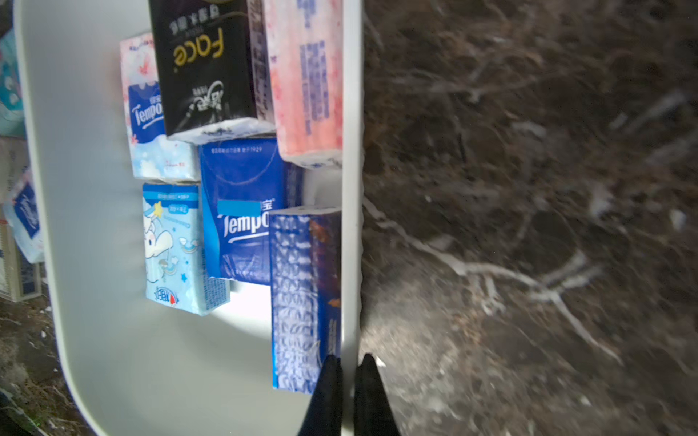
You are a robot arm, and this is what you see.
Question: The surface at (335, 332) — depth?
Answer: Roughly 0.10m.

Question: distance camera the surface at (104, 283)
Answer: It's roughly 0.14m from the lens.

Question: Please report the distance between the lens and the surface at (188, 255).
Answer: It's 0.14m away.

Question: Along the viewing direction, how far away is the surface at (453, 281)?
Answer: About 0.14m from the camera.

